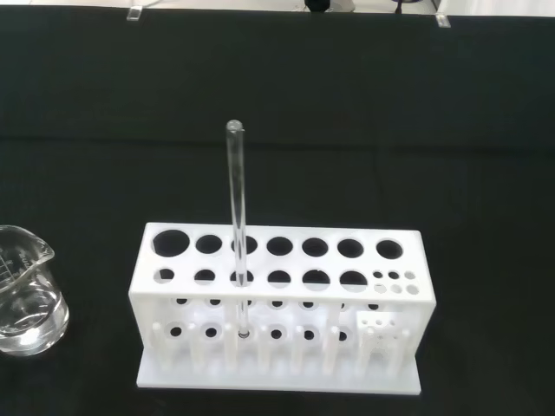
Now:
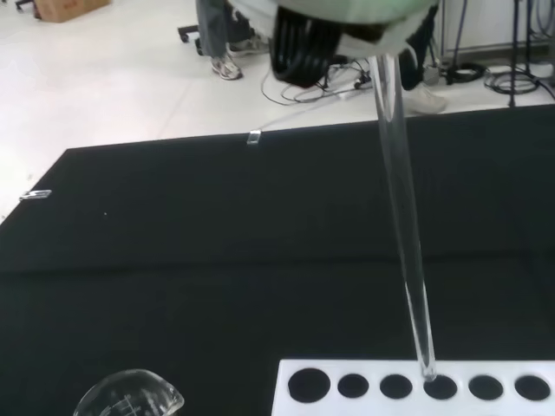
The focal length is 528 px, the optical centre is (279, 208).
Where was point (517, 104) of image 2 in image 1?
[402, 11]
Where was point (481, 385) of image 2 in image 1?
[312, 245]
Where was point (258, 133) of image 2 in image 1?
[139, 9]
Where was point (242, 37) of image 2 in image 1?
out of view
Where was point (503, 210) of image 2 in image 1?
[361, 109]
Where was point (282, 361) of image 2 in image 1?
[148, 224]
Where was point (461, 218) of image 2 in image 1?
[325, 114]
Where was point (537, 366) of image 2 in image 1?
[357, 232]
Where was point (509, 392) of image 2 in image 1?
[332, 250]
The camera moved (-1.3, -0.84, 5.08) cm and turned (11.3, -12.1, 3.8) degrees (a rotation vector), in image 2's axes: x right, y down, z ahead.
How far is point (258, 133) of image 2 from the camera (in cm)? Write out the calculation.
Same point in image 1: (139, 9)
Lens distortion: small
Corrected for the turn = (139, 9) rotated by (-11.3, 12.1, -3.8) degrees = (249, 131)
Disparity in x = 249 - 258 = -9 px, too small to triangulate
Estimated depth ≈ 88.6 cm
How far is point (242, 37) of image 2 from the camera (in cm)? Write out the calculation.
Same point in image 1: out of view, so can't triangulate
Estimated depth ≈ 324.6 cm
